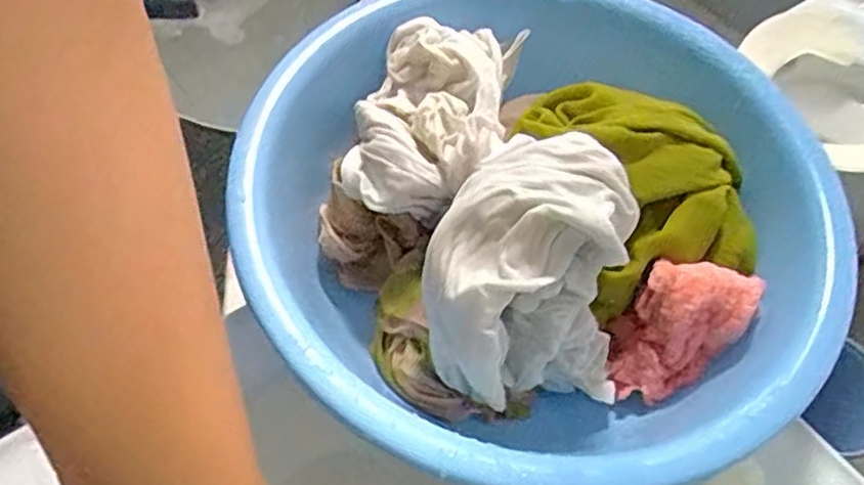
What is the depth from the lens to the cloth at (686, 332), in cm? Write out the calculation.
Edge pixels: (717, 264), (621, 400)
Real span across the line of sight ≈ 9.7 cm
Span in the image = √((717 − 621)² + (400 − 264)²) = 166 px
Focal length ≈ 730 px
Depth = focal length × real span / span in the image = 730 × 9.7 / 166 = 42.7 cm
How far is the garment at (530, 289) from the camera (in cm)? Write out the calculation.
Edge pixels: (503, 144), (501, 411)
Real span across the line of sight ≈ 14.0 cm
Span in the image = √((503 − 501)² + (411 − 144)²) = 267 px
Depth = focal length × real span / span in the image = 730 × 14.0 / 267 = 38.3 cm
